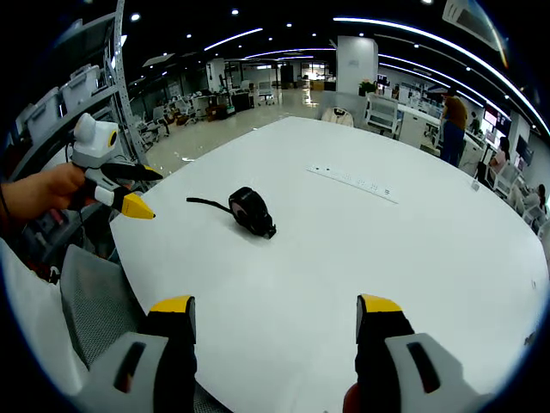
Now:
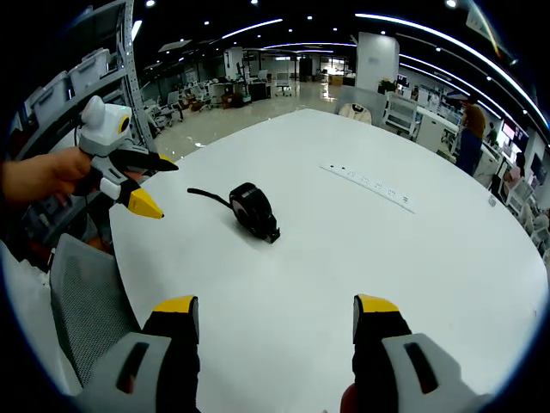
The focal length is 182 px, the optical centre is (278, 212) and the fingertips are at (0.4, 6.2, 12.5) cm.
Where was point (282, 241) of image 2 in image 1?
[278, 238]
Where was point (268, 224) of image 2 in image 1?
[265, 222]
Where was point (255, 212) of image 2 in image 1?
[254, 211]
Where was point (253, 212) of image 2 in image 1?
[251, 211]
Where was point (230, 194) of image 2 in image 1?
[230, 198]
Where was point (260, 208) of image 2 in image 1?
[258, 208]
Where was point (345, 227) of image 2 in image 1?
[334, 221]
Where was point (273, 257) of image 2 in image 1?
[272, 255]
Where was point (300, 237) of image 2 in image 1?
[295, 235]
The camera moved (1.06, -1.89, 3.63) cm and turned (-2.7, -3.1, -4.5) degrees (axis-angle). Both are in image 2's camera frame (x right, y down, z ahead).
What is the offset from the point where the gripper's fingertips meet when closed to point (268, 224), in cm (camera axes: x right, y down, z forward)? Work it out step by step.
In image 1: (265, 222)
Lens distortion: too large to triangulate
Depth ≈ 31.4 cm
Right of the camera = (x − centre x) × depth ÷ focal length = (268 − 278) × 31.4 ÷ 182 = -1.7 cm
Down from the camera = (y − centre y) × depth ÷ focal length = (224 − 212) × 31.4 ÷ 182 = 2.1 cm
From the fingertips = (right, down, depth) − fingertips = (-1.7, 2.1, 31.4) − (0.4, 6.2, 12.5) = (-2.1, -4.1, 18.9) cm
Between the fingers? no
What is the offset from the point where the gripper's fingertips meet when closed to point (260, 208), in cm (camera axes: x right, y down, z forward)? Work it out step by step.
In image 1: (258, 208)
Lens distortion: small
With the camera's turn undone = (258, 208) rotated by (2.7, 3.1, 4.5) degrees = (269, 198)
Parallax in y = 198 − 208 = -10 px
Pixels from centre = 198 − 212 = -14 px
Depth = (focal length × move down − pixels from centre × move ahead) ÷ parallax = (182 × (-1.89) − (-14) × 3.63) ÷ (-10) = (-343.98 − (-50.82)) ÷ (-10) = -293.16 ÷ (-10) = 29.3 cm
Right of the camera = (x − centre x) × depth ÷ focal length = (260 − 278) × 29.3 ÷ 182 = -2.9 cm
Down from the camera = (y − centre y) × depth ÷ focal length = (208 − 212) × 29.3 ÷ 182 = -0.6 cm
From the fingertips = (right, down, depth) − fingertips = (-2.9, -0.6, 29.3) − (0.4, 6.2, 12.5) = (-3.3, -6.8, 16.8) cm
Between the fingers? no
